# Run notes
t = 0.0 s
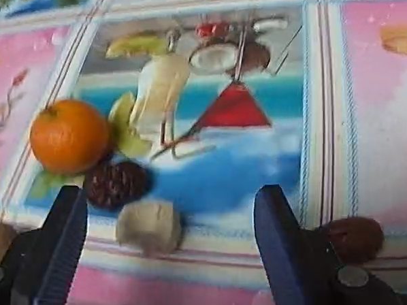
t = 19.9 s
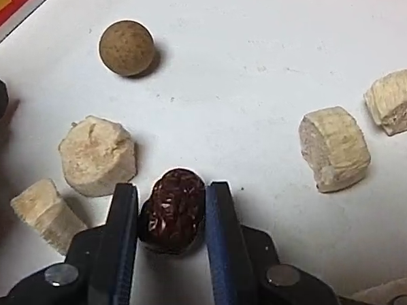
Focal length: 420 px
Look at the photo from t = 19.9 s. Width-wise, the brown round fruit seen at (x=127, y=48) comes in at 2.2 centimeters.
